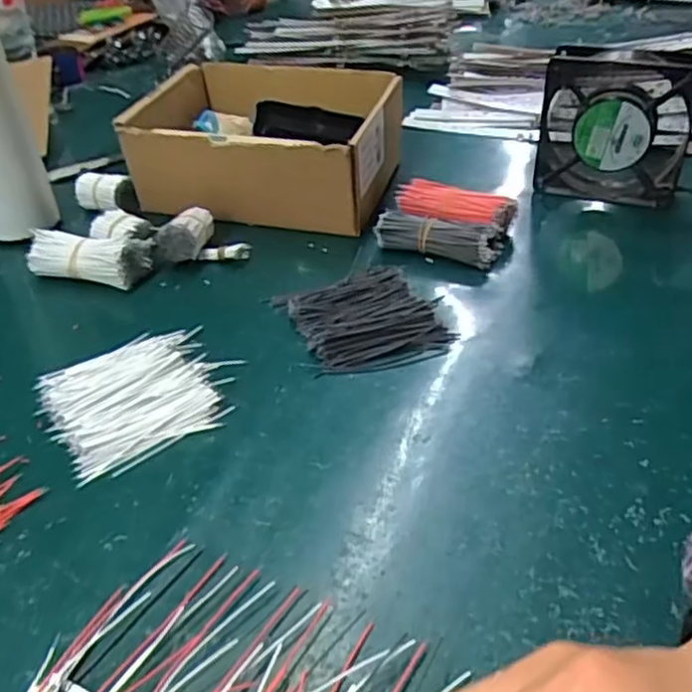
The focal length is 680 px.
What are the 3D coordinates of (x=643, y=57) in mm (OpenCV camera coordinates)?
(242, -235, 555)

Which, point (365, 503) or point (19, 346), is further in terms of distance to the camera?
point (19, 346)

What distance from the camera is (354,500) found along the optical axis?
0.366 meters

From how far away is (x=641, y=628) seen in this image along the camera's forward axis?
0.971 feet

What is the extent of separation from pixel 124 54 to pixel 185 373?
836mm

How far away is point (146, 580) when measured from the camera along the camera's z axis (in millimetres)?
333

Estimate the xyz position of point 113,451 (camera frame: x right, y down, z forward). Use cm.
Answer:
(-13.6, 6.2, 40.1)

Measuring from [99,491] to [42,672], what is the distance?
0.104 metres

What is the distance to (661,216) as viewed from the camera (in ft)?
1.917

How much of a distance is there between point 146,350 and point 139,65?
2.546 feet

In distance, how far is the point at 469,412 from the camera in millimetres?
410

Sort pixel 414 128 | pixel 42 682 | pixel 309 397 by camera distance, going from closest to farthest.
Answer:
pixel 42 682, pixel 309 397, pixel 414 128

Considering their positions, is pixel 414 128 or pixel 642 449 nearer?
pixel 642 449

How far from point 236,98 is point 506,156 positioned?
0.298 meters

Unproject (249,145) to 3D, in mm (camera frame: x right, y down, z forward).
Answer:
(-80, -165, 563)

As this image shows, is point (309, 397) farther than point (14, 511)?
Yes

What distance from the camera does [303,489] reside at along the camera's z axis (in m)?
0.373

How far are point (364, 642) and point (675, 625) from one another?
135mm

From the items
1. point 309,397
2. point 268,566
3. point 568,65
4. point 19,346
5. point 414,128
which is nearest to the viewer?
point 268,566

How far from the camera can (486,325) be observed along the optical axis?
0.475 m

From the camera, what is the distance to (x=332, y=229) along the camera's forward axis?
0.603 meters

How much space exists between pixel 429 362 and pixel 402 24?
0.744m

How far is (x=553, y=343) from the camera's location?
1.489 feet
